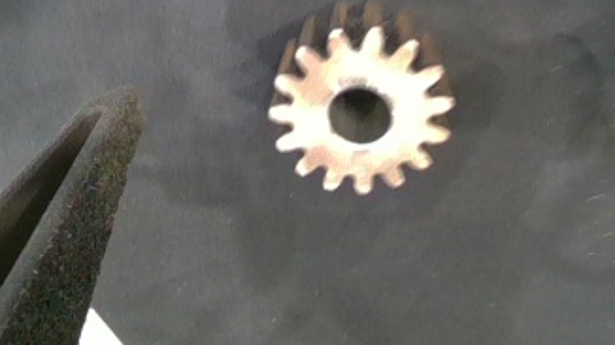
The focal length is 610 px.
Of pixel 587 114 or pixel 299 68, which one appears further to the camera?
pixel 587 114

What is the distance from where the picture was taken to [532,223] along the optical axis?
0.180 m

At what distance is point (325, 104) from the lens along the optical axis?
13.7 centimetres

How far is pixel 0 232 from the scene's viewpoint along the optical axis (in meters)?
0.088

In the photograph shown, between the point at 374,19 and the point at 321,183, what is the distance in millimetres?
51

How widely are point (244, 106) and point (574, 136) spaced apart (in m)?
0.090

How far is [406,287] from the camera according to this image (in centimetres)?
19.5

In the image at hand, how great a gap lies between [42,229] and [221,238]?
0.105 meters

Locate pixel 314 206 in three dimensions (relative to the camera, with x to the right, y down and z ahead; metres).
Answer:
(0.002, 0.010, 0.182)

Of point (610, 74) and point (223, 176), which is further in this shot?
point (223, 176)

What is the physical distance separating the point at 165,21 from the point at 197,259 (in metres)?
0.076

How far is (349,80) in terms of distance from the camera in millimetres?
134

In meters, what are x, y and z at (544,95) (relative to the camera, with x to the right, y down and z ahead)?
(0.062, -0.020, 0.159)

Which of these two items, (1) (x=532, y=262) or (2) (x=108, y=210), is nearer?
(2) (x=108, y=210)

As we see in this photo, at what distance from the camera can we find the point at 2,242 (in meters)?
0.088

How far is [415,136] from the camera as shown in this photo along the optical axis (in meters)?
0.140

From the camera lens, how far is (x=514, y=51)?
154 millimetres
